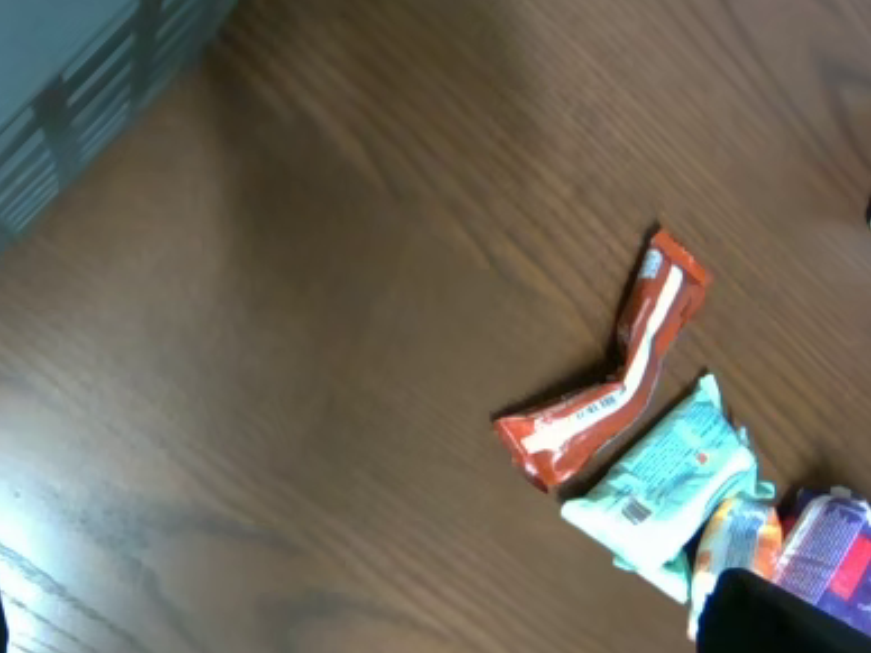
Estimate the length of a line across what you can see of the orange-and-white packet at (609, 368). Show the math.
Physical span ≈ 15.8 cm
Edges: (525, 469), (697, 265)
Apparent span = sqrt((697 - 525)^2 + (469 - 265)^2) = 267 px
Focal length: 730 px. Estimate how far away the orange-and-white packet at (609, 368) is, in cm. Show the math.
Distance = focal length * physical span / apparent span = 730 * 15.8 / 267 = 43.2 cm
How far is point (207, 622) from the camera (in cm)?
36.5
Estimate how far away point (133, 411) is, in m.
0.35
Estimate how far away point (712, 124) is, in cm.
44.4
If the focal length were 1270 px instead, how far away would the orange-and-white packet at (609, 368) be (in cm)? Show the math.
Distance = focal length * physical span / apparent span = 1270 * 15.8 / 267 = 75.2 cm
